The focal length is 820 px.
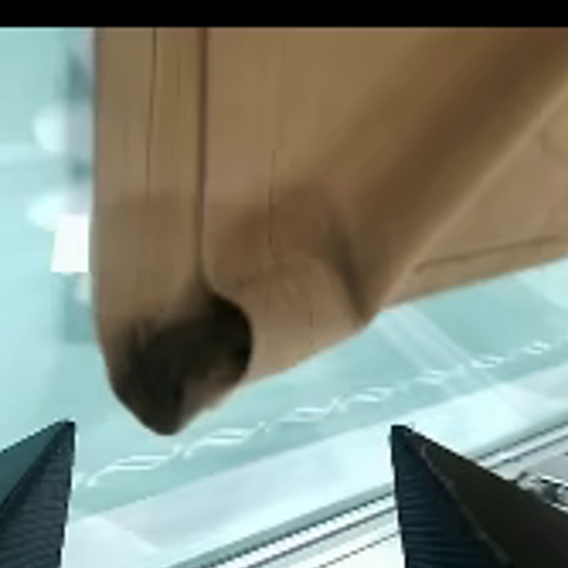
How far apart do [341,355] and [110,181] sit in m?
0.133

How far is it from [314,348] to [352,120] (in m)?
0.082

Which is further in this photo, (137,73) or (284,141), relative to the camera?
(284,141)

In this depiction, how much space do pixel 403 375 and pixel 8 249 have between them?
191mm

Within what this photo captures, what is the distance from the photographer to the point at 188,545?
1.050 feet

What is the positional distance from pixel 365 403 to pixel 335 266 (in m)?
0.092

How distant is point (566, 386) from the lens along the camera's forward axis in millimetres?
448

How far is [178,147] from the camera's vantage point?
0.207 m

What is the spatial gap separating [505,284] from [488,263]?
0.031 m

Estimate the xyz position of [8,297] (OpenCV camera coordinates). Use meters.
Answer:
(-0.070, 0.003, 0.204)

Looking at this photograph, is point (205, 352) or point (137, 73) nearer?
point (137, 73)

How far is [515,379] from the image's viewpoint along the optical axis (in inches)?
15.94

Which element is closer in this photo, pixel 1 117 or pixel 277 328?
pixel 1 117

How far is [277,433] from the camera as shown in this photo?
311 mm

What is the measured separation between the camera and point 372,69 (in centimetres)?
23.0

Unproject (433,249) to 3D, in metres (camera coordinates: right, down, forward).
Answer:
(0.052, -0.012, 0.290)

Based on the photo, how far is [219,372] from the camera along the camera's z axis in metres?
0.261

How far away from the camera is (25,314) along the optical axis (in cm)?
21.1

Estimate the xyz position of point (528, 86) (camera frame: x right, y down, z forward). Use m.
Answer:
(0.076, -0.062, 0.263)

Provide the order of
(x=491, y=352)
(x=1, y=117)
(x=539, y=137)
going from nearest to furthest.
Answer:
(x=1, y=117) → (x=539, y=137) → (x=491, y=352)

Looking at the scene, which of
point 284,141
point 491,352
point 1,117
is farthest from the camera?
point 491,352

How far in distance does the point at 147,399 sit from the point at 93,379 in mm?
21

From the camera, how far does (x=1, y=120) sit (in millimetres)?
179
